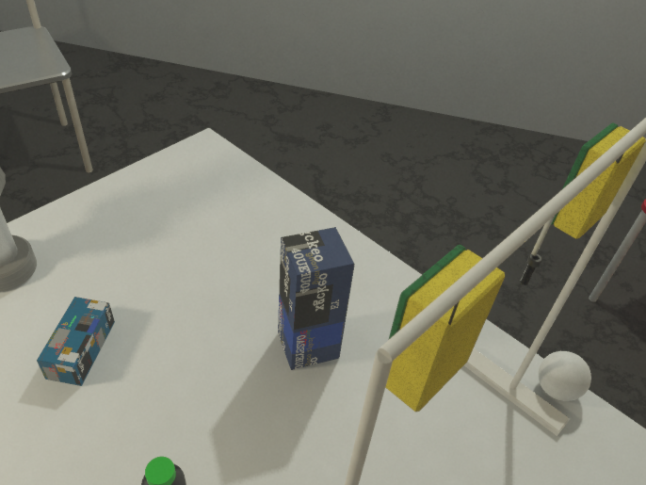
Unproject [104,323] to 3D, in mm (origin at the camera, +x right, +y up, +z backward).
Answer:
(-304, -113, -831)

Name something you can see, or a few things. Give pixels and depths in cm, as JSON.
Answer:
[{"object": "bolt", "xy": [532, 265], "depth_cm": 43.6}, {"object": "sponge", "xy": [443, 338], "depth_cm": 37.6}, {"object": "box", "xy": [76, 341], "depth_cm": 78.4}, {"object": "ball", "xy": [564, 376], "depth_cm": 78.8}]

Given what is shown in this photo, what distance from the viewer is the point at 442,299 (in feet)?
1.085

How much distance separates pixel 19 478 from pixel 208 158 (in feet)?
2.129

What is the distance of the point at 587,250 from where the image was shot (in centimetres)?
63.4

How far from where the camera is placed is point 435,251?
2.329m

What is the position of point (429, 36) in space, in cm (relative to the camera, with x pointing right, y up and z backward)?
(48.9, 94.3, -277.9)

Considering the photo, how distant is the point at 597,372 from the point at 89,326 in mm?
1726

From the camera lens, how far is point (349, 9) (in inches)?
109.56

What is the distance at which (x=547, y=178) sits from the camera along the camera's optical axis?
2.714 metres

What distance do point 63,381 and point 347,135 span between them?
7.262 feet

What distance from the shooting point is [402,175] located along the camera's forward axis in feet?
8.704

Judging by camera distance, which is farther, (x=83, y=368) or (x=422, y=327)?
(x=83, y=368)

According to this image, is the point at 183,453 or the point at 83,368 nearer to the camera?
the point at 183,453

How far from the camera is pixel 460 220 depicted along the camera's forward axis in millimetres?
2468

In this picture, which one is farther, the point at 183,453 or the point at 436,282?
the point at 183,453

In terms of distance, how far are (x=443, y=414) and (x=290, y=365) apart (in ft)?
0.707

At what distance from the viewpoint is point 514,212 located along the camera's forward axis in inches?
99.65
